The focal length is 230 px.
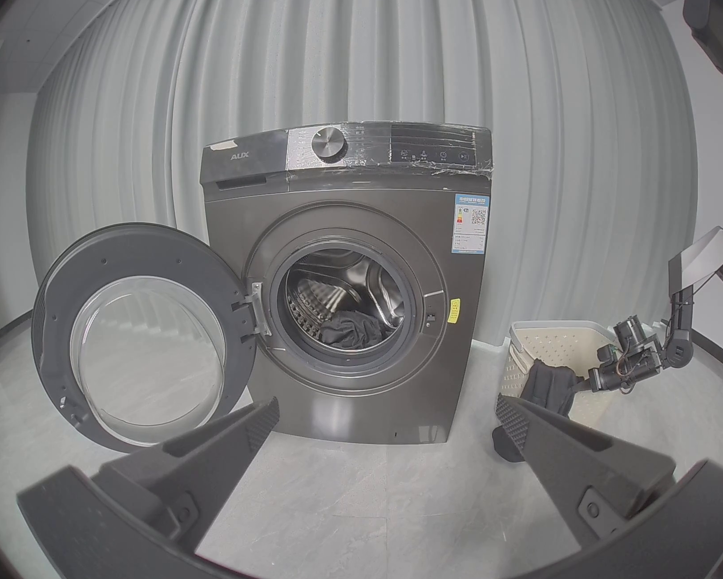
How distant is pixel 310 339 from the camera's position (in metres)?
0.611

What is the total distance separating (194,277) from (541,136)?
4.267 feet

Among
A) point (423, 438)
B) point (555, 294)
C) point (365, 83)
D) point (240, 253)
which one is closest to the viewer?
point (240, 253)

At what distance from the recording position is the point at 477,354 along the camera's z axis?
1052mm

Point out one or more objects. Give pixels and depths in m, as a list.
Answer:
- machine (349, 282): 0.772 m

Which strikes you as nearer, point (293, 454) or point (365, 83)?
point (293, 454)

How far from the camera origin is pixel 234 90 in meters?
0.737

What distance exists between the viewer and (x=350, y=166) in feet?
1.227

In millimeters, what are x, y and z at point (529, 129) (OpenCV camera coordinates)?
(690, -672, 692)

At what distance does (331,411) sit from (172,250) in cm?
53.9

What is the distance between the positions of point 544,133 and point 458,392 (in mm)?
1102

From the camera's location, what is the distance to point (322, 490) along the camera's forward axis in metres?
0.516

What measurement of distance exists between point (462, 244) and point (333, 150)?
28.9 centimetres

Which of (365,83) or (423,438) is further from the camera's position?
(365,83)

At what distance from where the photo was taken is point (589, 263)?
881 millimetres

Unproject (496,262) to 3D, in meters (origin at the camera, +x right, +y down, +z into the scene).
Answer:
(0.621, -0.122, 0.961)

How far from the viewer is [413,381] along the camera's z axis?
20.97 inches

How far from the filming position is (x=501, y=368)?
0.930 meters
